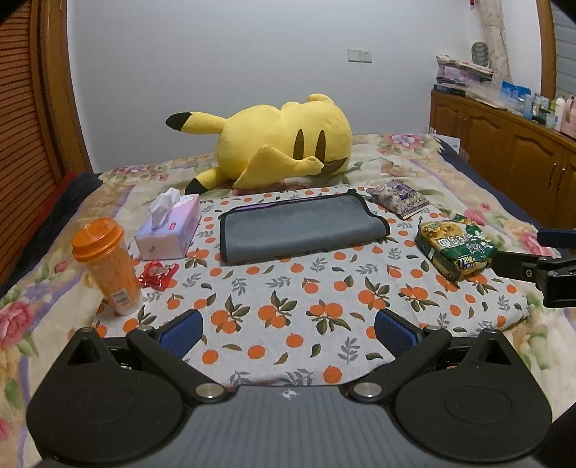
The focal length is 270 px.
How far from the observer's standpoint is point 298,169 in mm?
657

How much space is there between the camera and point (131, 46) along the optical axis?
43.96 inches

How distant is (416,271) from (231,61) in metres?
1.636

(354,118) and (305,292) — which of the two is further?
(354,118)

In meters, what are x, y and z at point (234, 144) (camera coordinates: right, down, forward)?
(-0.147, -0.274, 0.648)

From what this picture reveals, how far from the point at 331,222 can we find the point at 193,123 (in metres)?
0.456

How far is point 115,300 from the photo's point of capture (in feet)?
1.065

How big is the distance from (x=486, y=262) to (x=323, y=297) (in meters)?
0.300

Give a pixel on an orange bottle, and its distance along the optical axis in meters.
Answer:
(108, 262), 0.290 meters

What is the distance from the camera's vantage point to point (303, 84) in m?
1.498

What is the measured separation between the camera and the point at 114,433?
0.120 ft

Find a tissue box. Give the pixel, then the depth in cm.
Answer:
[169, 228], 43.1 cm

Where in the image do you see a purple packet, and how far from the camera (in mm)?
(400, 198), 554 mm

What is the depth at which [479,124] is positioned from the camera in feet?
3.912

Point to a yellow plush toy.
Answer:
[281,144]

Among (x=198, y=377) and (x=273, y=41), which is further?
(x=273, y=41)

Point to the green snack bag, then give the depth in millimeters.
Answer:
(455, 246), 387 millimeters

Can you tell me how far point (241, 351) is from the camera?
304mm

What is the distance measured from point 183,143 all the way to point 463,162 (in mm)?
1642

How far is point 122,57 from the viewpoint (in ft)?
3.747

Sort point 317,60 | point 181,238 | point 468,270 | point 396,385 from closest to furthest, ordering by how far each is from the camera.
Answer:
point 396,385 → point 468,270 → point 181,238 → point 317,60

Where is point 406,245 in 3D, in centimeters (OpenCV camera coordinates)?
(21.1, -0.8, 46.0)

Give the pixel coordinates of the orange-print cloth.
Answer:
[288,306]
